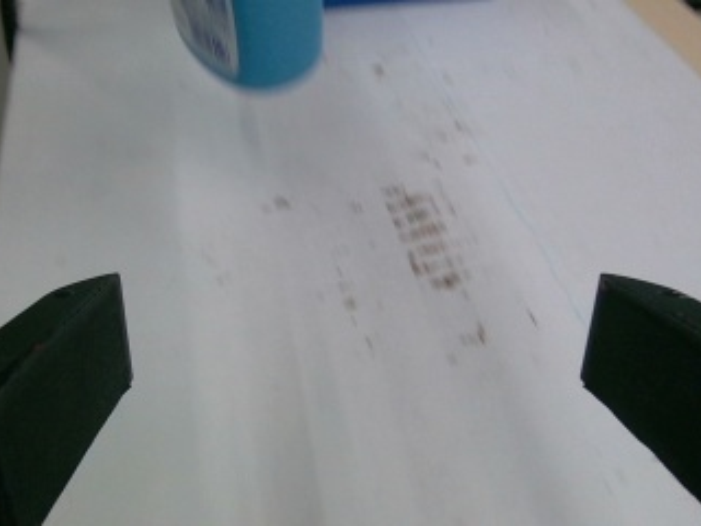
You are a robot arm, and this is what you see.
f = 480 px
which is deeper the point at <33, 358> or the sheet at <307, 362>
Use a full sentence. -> Looking at the point at <33, 358> and the sheet at <307, 362>, the one further back is the sheet at <307, 362>.
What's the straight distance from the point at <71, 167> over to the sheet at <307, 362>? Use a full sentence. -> Between the point at <71, 167> and the sheet at <307, 362>, the distance is 18.8 centimetres.
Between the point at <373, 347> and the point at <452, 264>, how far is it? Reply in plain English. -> Straight-line distance, the point at <452, 264> to the point at <373, 347>: 6.8 centimetres.
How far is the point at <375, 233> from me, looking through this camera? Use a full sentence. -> The camera depth at the point at <375, 233> is 27.3 centimetres.
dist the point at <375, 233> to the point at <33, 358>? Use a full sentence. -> The straight-line distance between the point at <375, 233> and the point at <33, 358> is 22.2 centimetres.
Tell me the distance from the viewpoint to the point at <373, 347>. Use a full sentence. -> The point at <373, 347> has a depth from the camera of 23.7 centimetres.
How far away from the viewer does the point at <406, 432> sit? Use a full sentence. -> The image puts the point at <406, 432> at a depth of 21.7 centimetres.
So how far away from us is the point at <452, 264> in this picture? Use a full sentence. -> The point at <452, 264> lies at roughly 26.8 centimetres from the camera.
